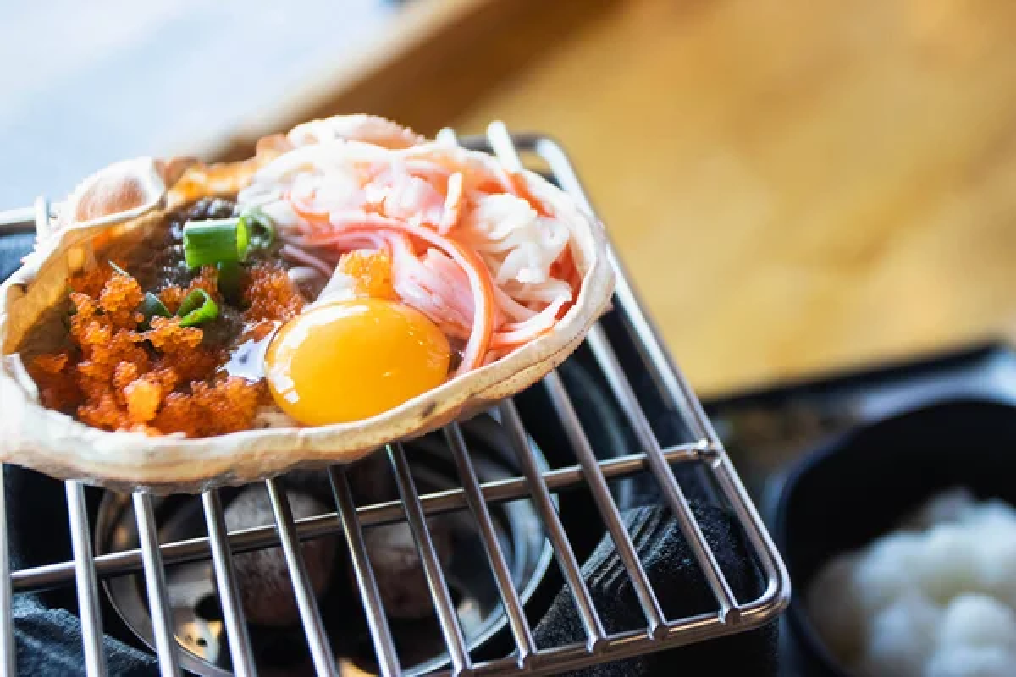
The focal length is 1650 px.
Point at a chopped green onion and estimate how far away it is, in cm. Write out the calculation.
Location: (214, 241)
Opposite edges: (183, 247), (248, 236)
Span in pixels = sqrt((248 - 183)**2 + (247 - 236)**2) = 66 px
Real span ~ 1.3 cm
Distance from the camera = focal length * real span / span in pixels = 1650 * 1.3 / 66 = 32.5 cm
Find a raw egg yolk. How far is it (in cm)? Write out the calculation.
Location: (354, 361)
Opposite edges: (266, 378), (447, 342)
Span in pixels = sqrt((447 - 266)**2 + (378 - 342)**2) = 185 px
Real span ~ 3.5 cm
Distance from the camera = focal length * real span / span in pixels = 1650 * 3.5 / 185 = 31.2 cm
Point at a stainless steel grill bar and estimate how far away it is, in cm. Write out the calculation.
Location: (332, 527)
Opposite edges: (12, 583), (698, 451)
Span in pixels = sqrt((698 - 12)**2 + (583 - 451)**2) = 699 px
Real span ~ 13.7 cm
Distance from the camera = focal length * real span / span in pixels = 1650 * 13.7 / 699 = 32.3 cm
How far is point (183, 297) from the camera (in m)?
0.33
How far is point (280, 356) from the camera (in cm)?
31.8
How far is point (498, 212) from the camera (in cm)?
34.4
